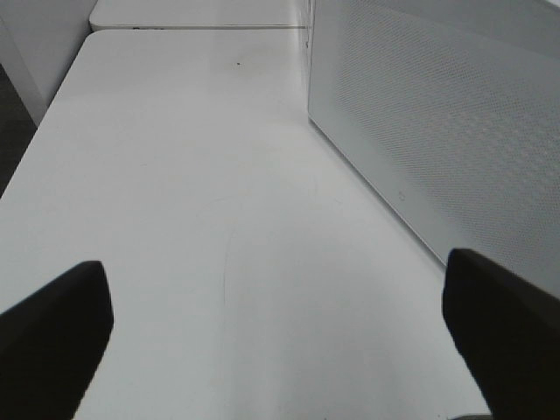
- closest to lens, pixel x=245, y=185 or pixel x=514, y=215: Pixel x=514, y=215
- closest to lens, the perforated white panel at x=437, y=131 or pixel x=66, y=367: Pixel x=66, y=367
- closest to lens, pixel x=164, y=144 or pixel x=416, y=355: Pixel x=416, y=355
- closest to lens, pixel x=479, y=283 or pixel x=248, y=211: Pixel x=479, y=283
